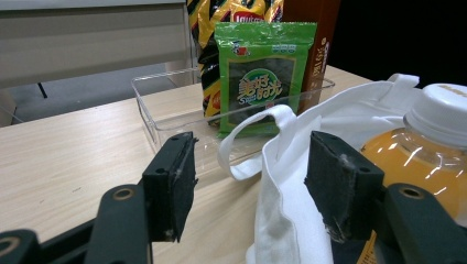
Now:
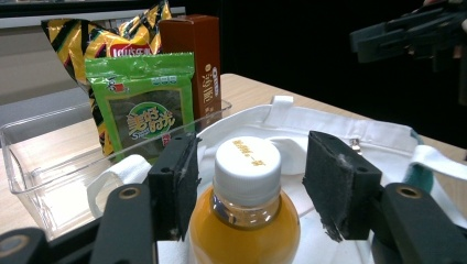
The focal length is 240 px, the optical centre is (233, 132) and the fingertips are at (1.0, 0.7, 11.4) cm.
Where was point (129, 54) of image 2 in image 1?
[249, 22]
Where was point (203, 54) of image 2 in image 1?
[323, 26]
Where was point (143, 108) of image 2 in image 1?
[256, 74]
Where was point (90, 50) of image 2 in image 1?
[217, 15]
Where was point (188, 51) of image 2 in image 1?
[312, 21]
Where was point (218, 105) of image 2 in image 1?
[320, 82]
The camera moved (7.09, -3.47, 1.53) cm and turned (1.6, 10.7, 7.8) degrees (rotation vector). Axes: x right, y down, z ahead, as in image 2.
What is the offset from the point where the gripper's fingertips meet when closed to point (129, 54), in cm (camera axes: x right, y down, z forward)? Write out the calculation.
In image 1: (249, 22)
Lens distortion: small
With the camera's turn undone = (249, 22) rotated by (-1.6, -10.7, -7.8) degrees = (190, 31)
Disparity in x = 190 - 129 = 61 px
Pixels from centre = 190 - 233 = -43 px
Depth = (focal length · move right - pixels from centre · move ahead) / disparity = (240 · 7.09 - (-43) · 1.53) / 61 = (1701.6 - (-65.79)) / 61 = 1767.39 / 61 = 29.0 cm
Right of the camera ≈ -12.7 cm
Down from the camera ≈ -9.5 cm
Offset = (right, down, depth) - fingertips = (-12.7, -9.5, 29.0) - (1.0, 0.7, 11.4) = (-13.7, -10.2, 17.6) cm
Between the fingers? no
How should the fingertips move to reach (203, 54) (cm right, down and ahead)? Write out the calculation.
In image 1: (323, 26)
Lens distortion: small
With the camera's turn undone = (323, 26) rotated by (-1.6, -10.7, -7.8) degrees = (260, 31)
Disparity in x = 260 - 203 = 57 px
Pixels from centre = 260 - 233 = 27 px
Depth = (focal length · move right - pixels from centre · move ahead) / disparity = (240 · 7.09 - 27 · 1.53) / 57 = (1701.6 - 41.31) / 57 = 1660.29 / 57 = 29.1 cm
Right of the camera = (x - centre x) · depth / focal length = (203 - 233) · 29.1 / 240 = -3.6 cm
Down from the camera = (y - centre y) · depth / focal length = (54 - 132) · 29.1 / 240 = -9.5 cm
Offset = (right, down, depth) - fingertips = (-3.6, -9.5, 29.1) - (1.0, 0.7, 11.4) = (-4.6, -10.2, 17.7) cm
Between the fingers? no
